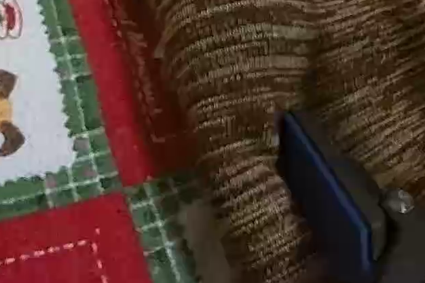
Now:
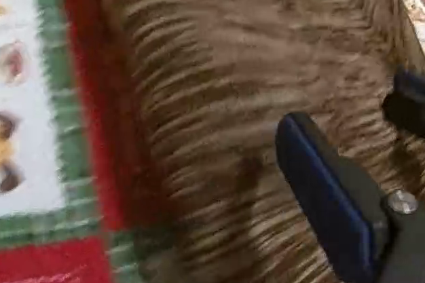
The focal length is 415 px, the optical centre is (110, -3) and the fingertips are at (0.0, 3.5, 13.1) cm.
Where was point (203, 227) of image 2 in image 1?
[231, 166]
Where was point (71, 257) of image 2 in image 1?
[86, 221]
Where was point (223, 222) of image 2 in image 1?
[252, 159]
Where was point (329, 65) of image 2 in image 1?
out of view
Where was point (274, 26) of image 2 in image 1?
out of view
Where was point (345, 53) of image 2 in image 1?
out of view
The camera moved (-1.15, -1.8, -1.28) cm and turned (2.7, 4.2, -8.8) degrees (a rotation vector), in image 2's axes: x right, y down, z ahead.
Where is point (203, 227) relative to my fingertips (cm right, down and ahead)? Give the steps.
Same point in image 1: (231, 166)
Lens distortion: too large to triangulate
Depth by eye ≈ 11.4 cm
Right of the camera ≈ 2.9 cm
Down from the camera ≈ 7.2 cm
Offset = (right, down, depth) - fingertips = (2.9, 7.2, 11.4) - (0.0, 3.5, 13.1) = (2.9, 3.7, -1.7) cm
Between the fingers? no
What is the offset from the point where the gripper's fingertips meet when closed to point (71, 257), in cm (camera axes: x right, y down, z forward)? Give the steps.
Same point in image 1: (86, 221)
Lens distortion: large, but it has little effect on this depth
With the camera's turn undone = (86, 221) rotated by (-2.7, -4.2, 8.8) degrees = (17, 240)
Shift in x = 17 - 71 = -54 px
Pixels from centre = 17 - 110 = -93 px
Depth = (focal length × move right - pixels from centre × move ahead) / shift = (415 × (-1.15) - (-93) × (-1.28)) / (-54) = (-477.25 - 119.04) / (-54) = -596.29 / (-54) = 11.0 cm
Right of the camera ≈ -1.2 cm
Down from the camera ≈ 8.1 cm
Offset = (right, down, depth) - fingertips = (-1.2, 8.1, 11.0) - (0.0, 3.5, 13.1) = (-1.2, 4.6, -2.1) cm
Between the fingers? no
